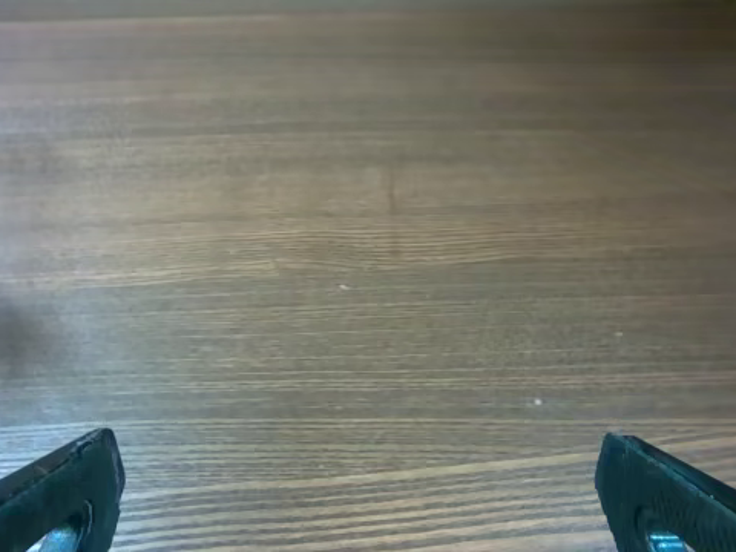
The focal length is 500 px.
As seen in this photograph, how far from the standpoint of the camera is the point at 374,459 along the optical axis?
22.1 cm

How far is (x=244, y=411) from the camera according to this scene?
9.28 inches

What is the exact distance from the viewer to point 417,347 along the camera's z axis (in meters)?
0.260

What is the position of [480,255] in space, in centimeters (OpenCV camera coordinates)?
(6.9, -1.3, 30.5)

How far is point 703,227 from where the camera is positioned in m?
0.325

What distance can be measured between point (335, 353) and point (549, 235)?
0.160 m

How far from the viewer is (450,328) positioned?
269 millimetres

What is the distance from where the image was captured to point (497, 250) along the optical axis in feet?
1.010

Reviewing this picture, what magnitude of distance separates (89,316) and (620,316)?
292 mm

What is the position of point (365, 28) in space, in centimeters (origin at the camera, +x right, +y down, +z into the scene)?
(-0.2, -25.9, 51.8)

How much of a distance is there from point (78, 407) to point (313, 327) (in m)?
0.118

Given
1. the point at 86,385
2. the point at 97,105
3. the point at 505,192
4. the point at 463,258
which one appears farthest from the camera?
the point at 97,105

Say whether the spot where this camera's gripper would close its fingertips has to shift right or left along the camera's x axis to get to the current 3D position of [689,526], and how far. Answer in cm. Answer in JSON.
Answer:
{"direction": "right", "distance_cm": 4.6}

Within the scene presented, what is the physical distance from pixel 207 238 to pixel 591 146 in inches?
11.57

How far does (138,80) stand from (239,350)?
0.311 m

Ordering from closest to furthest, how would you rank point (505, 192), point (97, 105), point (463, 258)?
point (463, 258) < point (505, 192) < point (97, 105)

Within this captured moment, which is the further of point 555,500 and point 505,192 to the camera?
point 505,192

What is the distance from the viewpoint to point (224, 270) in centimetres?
29.3

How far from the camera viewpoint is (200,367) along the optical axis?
9.88 inches

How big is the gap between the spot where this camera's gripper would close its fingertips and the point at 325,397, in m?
0.150

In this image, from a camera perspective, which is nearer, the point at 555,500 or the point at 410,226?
the point at 555,500

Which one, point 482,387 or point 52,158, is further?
point 52,158

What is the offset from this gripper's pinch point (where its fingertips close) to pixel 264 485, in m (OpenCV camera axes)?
(-0.045, 0.055, 0.119)

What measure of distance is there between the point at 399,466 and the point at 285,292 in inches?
4.55

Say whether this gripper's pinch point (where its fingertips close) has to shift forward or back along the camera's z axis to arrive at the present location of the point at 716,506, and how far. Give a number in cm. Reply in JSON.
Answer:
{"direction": "back", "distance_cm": 3.0}

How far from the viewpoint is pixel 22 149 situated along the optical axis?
1.214ft

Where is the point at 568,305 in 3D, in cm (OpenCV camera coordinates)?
(11.3, 1.7, 28.0)
